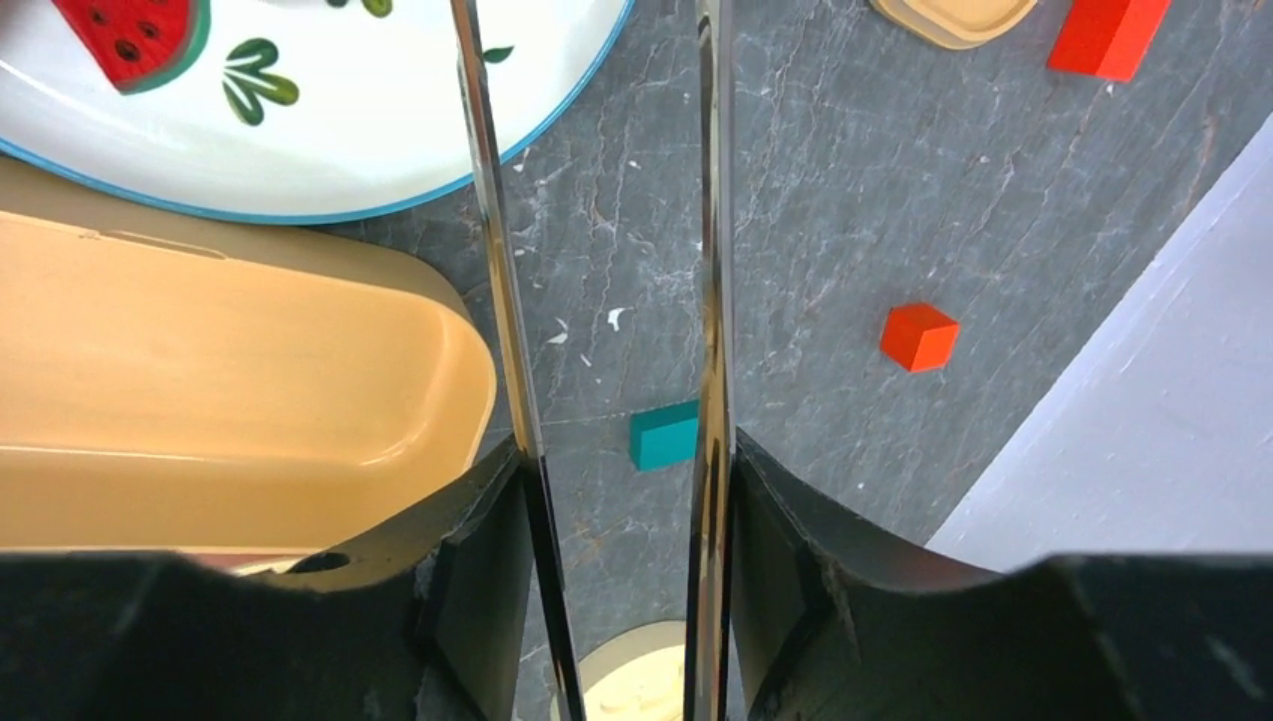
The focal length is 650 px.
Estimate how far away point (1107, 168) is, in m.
0.354
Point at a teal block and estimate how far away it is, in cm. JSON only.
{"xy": [661, 431], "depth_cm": 30.1}
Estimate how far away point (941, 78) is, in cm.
27.7
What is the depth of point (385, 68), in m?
0.185
